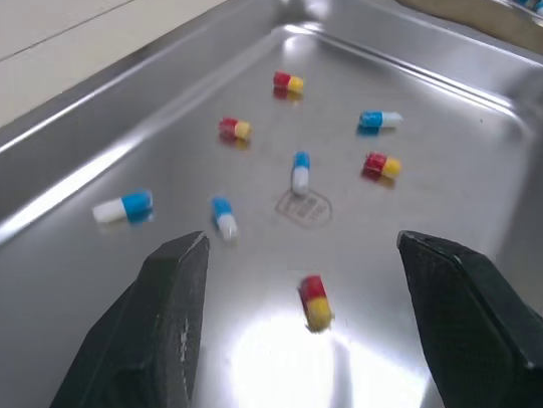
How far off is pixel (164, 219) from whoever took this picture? It's about 164 millimetres away.
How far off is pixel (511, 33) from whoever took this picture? It's about 260 millimetres away.
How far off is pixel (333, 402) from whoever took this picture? It's about 123 millimetres away.
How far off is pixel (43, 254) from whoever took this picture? It's about 150 millimetres away.
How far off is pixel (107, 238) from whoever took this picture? It's about 157 millimetres away.
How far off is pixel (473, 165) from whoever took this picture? It's about 193 millimetres away.
